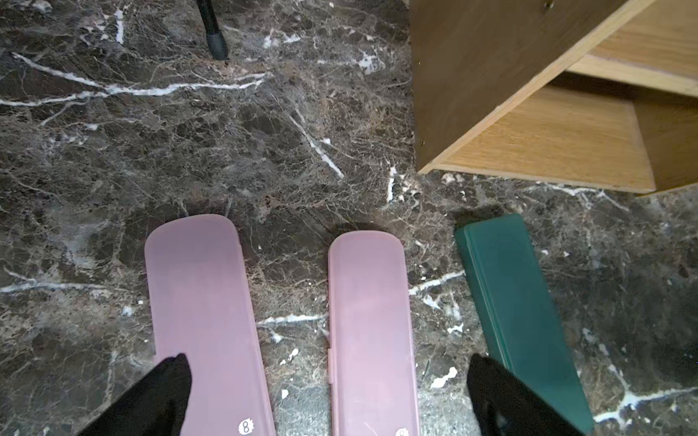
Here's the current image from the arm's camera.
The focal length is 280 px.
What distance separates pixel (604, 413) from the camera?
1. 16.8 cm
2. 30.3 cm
2. 30.3 cm

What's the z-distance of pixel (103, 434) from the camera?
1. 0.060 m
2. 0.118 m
1. 0.060 m

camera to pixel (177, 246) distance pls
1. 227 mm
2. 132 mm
1. 227 mm

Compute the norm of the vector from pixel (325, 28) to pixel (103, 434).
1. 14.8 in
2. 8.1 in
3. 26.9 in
1. 14.8 in

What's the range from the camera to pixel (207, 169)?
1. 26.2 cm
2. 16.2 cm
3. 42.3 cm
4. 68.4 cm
1. 26.2 cm

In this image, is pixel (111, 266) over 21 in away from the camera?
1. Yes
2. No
2. No

